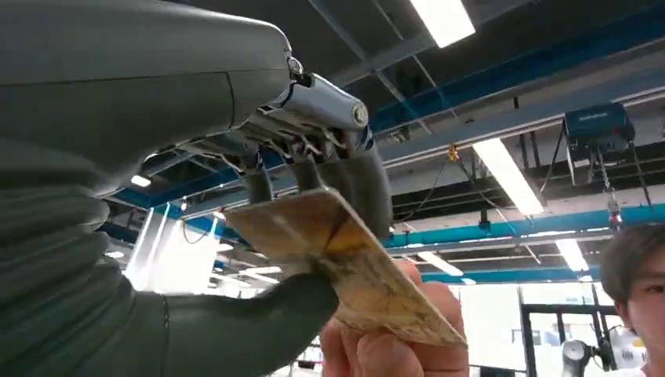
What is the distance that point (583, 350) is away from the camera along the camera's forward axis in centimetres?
141.0

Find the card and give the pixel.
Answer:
[346, 263]
